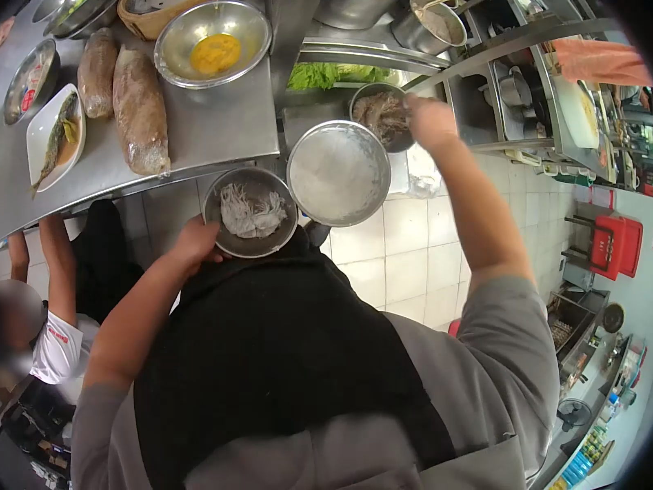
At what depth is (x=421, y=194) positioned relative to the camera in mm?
883

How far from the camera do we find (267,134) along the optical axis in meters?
0.314

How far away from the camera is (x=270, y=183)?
0.490 metres

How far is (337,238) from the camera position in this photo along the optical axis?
123.2 cm

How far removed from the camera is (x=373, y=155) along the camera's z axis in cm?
49.5

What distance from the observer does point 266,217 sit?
46.2cm

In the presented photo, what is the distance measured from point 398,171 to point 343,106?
212 mm

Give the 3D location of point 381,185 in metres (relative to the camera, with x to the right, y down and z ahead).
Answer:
(0.111, -0.118, 0.487)

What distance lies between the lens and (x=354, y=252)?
1278mm

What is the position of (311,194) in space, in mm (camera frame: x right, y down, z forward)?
(-34, -114, 556)

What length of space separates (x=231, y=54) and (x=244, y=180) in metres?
0.256

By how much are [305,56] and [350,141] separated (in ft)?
0.760

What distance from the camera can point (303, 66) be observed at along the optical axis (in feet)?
1.323

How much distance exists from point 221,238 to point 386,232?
989 millimetres

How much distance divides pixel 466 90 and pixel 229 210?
1.434 metres

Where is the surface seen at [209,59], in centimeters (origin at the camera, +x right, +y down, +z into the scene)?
(-16.1, -26.7, 25.5)

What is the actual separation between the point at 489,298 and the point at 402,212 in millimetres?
1133

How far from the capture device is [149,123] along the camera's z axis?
0.703 feet
